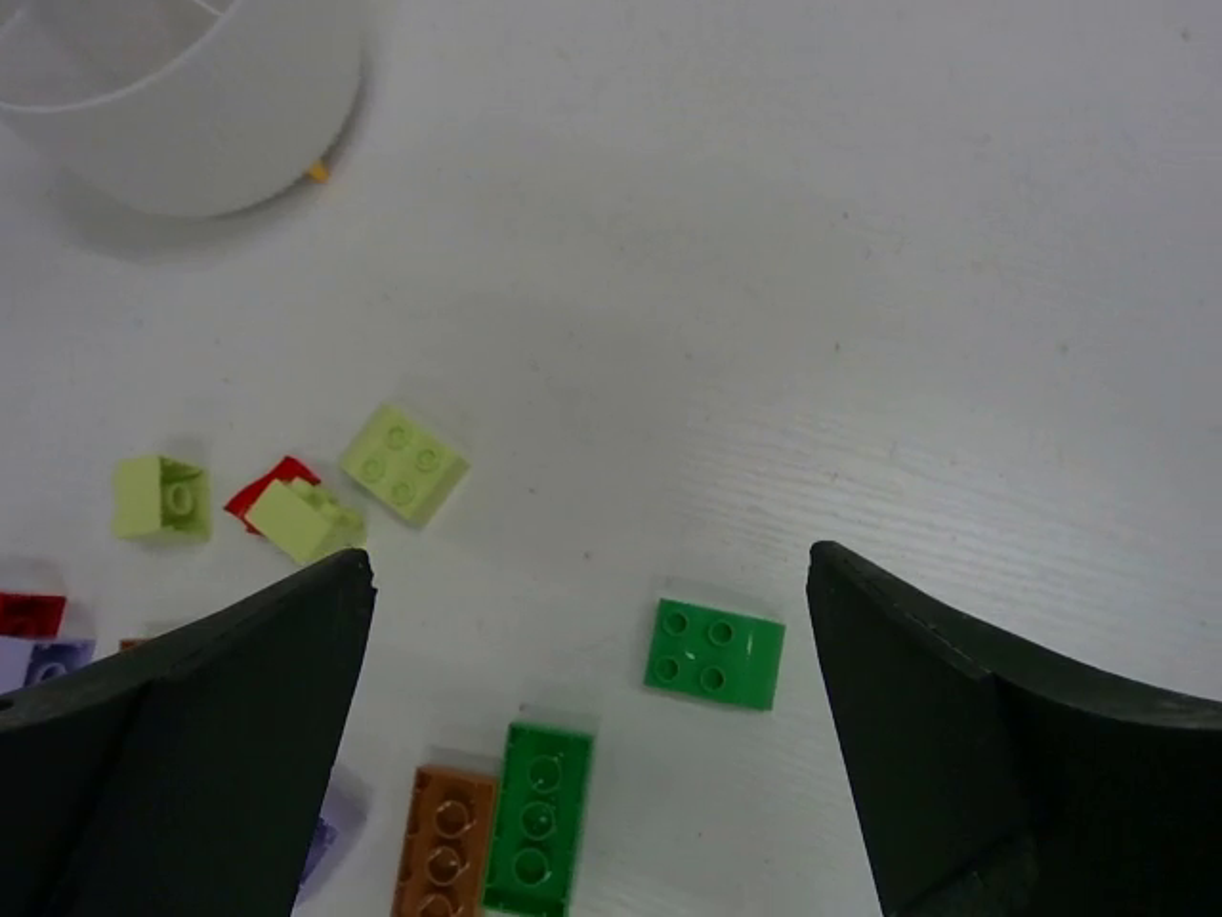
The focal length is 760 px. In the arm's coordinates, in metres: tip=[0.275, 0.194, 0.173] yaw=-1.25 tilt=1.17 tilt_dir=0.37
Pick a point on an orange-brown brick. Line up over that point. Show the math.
Orange-brown brick: at (447, 839)
Where the gripper would land: (651, 622)
Offset right in the image ≈ -0.076 m
Offset up in the image ≈ -0.077 m
Image right, in the arm's axes = (cos(yaw), sin(yaw)) = (cos(-1.25), sin(-1.25)) = (0.315, -0.949)
Image up, in the arm's axes = (-sin(yaw), cos(yaw)) = (0.949, 0.315)
Move = offset right × image right + offset up × image up = -0.076 × (0.315, -0.949) + (-0.077) × (0.949, 0.315) = (-0.097, 0.048) m
Goal = tip + move = (0.275, 0.194) + (-0.097, 0.048) = (0.178, 0.242) m
Length of the move = √((-0.097)² + 0.048²) = 0.108 m
Lined up already (within 0.02 m)? 0.108 ≥ 0.02, so no
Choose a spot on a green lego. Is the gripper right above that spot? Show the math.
Green lego: at (711, 654)
Where the gripper would land: (651, 622)
Offset right in the image ≈ 0.022 m
Offset up in the image ≈ -0.013 m
Image right, in the arm's axes = (cos(yaw), sin(yaw)) = (cos(-1.25), sin(-1.25)) = (0.315, -0.949)
Image up, in the arm's axes = (-sin(yaw), cos(yaw)) = (0.949, 0.315)
Move = offset right × image right + offset up × image up = 0.022 × (0.315, -0.949) + (-0.013) × (0.949, 0.315) = (-0.005, -0.025) m
Goal = tip + move = (0.275, 0.194) + (-0.005, -0.025) = (0.270, 0.169) m
Length of the move = √((-0.005)² + (-0.025)²) = 0.025 m
Lined up (within 0.02 m)? 0.025 ≥ 0.02, so no
